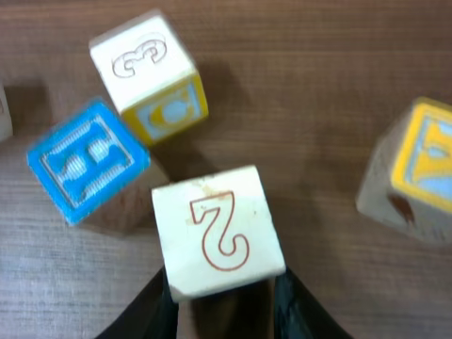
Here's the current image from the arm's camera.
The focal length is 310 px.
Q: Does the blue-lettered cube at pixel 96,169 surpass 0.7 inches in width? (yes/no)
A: Yes
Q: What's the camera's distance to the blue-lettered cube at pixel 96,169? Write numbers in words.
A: Four inches
